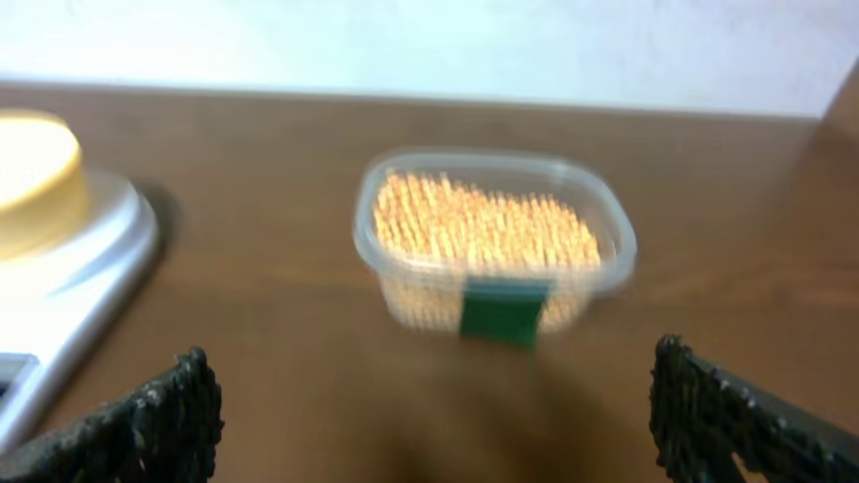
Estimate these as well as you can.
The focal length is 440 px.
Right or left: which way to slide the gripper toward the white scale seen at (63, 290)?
left
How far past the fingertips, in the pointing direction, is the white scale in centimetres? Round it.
14 centimetres
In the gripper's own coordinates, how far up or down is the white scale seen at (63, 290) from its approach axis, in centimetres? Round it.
6 centimetres down
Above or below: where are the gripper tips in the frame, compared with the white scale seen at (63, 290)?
below
